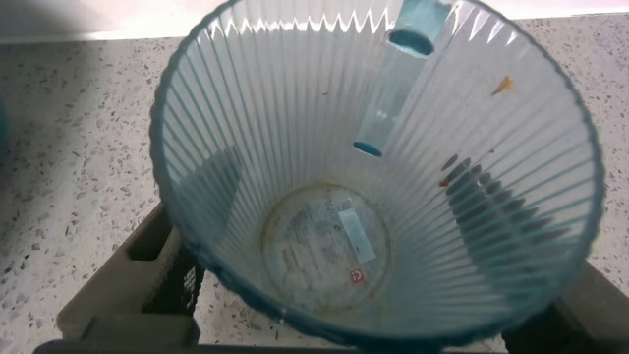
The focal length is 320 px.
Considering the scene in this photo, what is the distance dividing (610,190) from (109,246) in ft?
0.877

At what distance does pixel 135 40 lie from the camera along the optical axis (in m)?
0.204

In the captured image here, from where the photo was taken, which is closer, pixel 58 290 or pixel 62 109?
pixel 58 290

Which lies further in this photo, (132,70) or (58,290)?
(132,70)

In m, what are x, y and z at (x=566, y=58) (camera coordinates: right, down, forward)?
(0.183, -0.088, 0.227)

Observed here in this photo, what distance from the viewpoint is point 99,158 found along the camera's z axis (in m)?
0.166

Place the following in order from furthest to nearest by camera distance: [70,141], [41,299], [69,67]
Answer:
[69,67]
[70,141]
[41,299]

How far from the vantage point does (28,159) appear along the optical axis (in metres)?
0.163

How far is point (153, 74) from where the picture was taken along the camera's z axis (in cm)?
19.3

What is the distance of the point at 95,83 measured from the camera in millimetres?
188

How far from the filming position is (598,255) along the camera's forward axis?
0.162 metres

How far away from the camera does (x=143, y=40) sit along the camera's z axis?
8.05 inches

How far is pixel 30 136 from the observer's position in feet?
0.554

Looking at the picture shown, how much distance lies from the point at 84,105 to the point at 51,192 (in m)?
0.054

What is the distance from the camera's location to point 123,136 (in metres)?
0.173

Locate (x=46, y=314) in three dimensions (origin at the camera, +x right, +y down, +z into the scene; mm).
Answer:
(-111, 56, 132)

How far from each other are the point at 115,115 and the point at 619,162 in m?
0.296

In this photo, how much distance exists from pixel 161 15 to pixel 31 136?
0.103 metres

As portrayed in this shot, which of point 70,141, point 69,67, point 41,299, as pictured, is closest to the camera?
point 41,299

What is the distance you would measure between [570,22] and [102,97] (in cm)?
33.6

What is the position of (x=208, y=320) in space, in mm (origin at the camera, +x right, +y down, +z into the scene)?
(-44, 60, 136)

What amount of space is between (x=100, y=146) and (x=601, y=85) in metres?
0.320

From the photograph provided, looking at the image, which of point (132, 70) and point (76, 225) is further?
point (132, 70)
